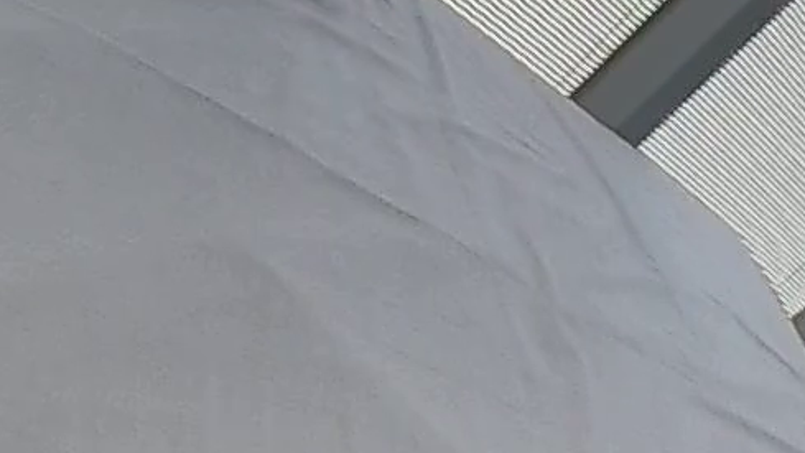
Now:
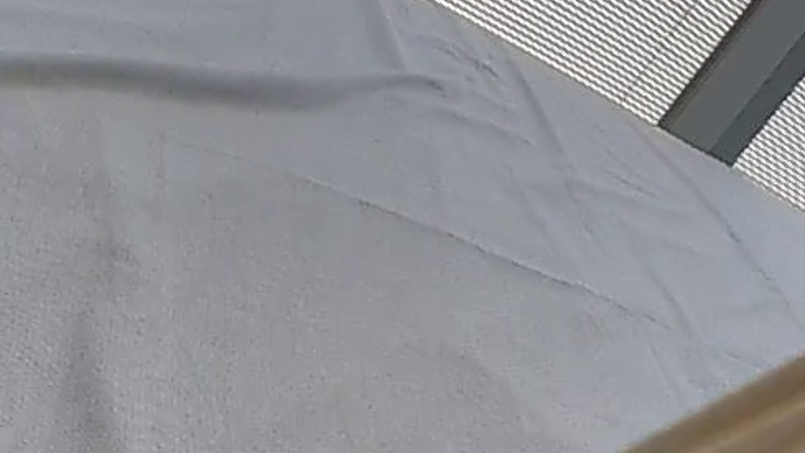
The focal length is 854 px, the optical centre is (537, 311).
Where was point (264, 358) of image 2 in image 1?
[7, 225]
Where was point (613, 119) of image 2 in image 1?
[515, 77]
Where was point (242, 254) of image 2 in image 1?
[20, 114]
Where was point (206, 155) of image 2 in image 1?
[13, 9]
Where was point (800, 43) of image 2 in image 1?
[719, 36]
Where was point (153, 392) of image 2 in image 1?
out of view
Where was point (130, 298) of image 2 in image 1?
out of view
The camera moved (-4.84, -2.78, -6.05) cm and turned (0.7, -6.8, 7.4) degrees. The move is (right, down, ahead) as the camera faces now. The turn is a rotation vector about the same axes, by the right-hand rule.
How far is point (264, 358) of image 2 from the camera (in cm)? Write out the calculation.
Match in image 1: (7, 225)
Lens distortion: too large to triangulate
Estimated depth ~ 39.5 cm
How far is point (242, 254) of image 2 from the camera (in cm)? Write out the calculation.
Match in image 1: (20, 114)
Lens distortion: too large to triangulate
Estimated depth ~ 44.4 cm
